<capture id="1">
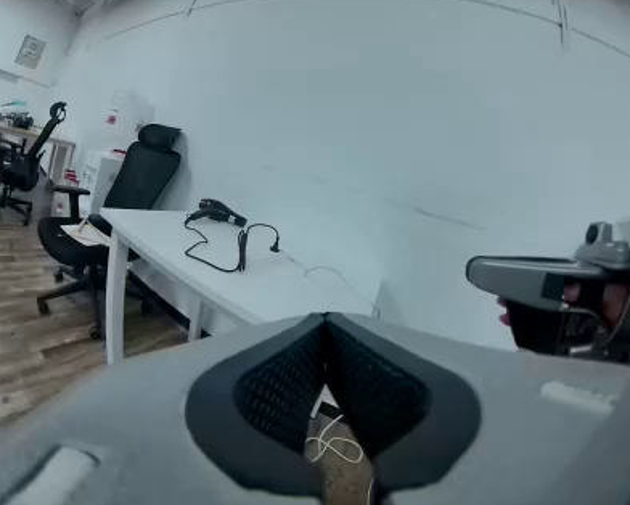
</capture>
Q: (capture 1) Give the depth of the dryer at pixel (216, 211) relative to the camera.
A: 106.4 centimeters.
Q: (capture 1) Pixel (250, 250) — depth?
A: 85.7 centimeters.
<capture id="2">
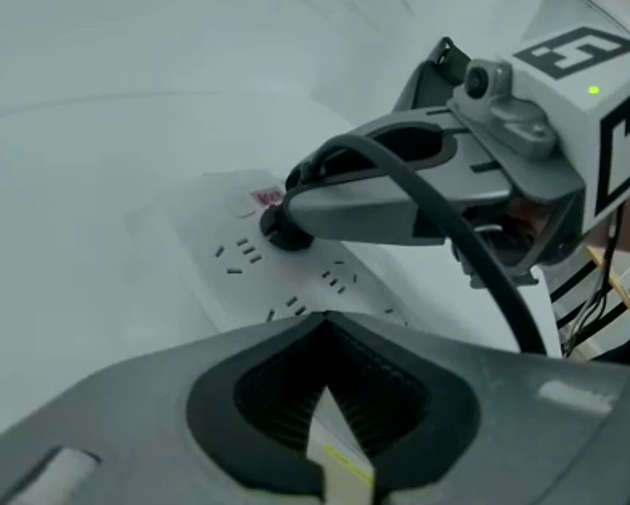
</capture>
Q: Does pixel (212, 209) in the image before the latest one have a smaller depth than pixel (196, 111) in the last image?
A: No.
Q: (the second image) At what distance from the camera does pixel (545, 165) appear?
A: 7.0 centimeters.
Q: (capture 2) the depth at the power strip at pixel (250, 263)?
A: 13.5 centimeters.
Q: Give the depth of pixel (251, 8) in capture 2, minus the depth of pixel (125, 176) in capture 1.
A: -107.2 centimeters.
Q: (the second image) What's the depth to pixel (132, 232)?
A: 13.9 centimeters.
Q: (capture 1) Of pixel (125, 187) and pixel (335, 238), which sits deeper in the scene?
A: Pixel (125, 187).
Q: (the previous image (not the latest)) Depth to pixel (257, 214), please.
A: 116.5 centimeters.
